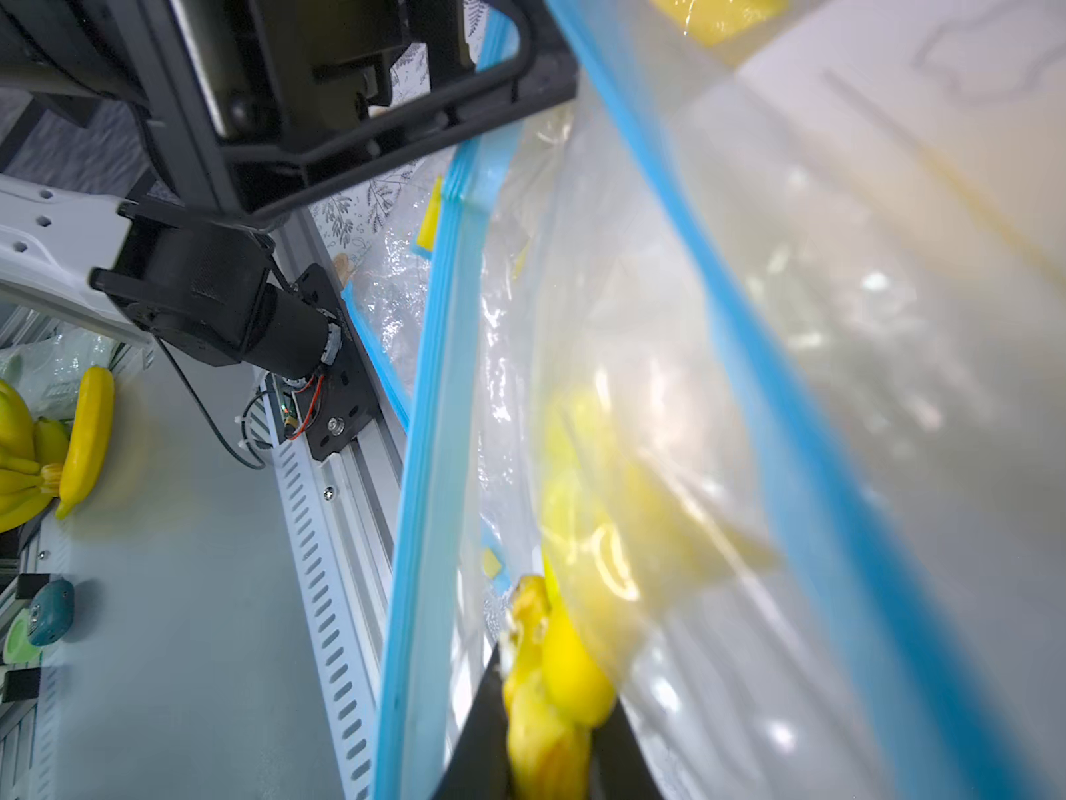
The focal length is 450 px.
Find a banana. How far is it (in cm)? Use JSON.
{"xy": [94, 415], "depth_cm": 53.4}
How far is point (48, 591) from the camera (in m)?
0.471
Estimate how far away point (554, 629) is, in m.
0.081
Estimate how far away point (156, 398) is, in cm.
52.8
